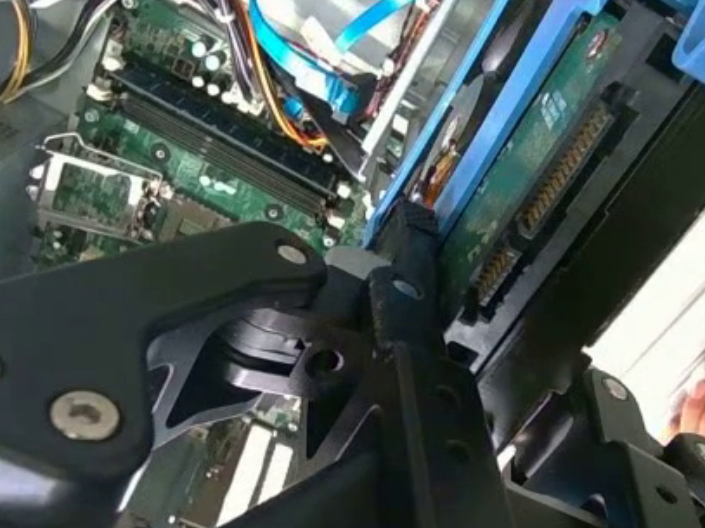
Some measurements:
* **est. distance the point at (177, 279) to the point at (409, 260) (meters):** 0.05
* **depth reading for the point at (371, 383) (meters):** 0.10
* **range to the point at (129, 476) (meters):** 0.07
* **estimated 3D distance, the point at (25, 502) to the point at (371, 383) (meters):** 0.05
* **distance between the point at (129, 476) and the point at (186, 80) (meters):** 0.36
